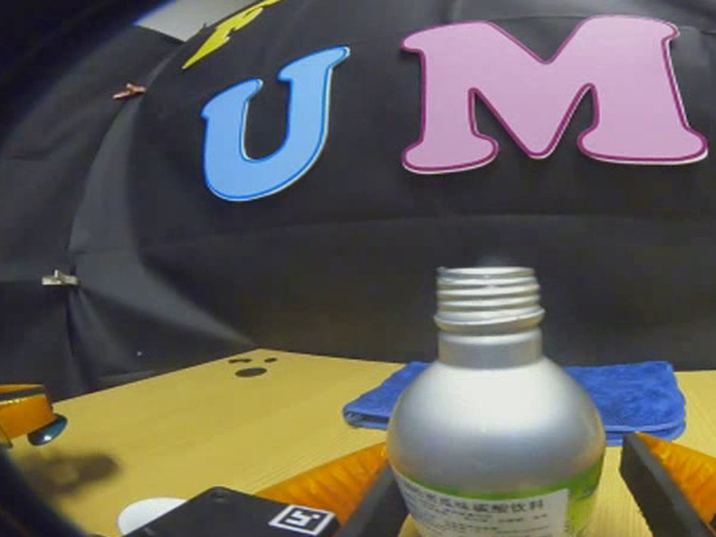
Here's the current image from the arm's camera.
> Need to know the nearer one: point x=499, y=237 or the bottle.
bottle
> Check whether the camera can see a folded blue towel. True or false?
True.
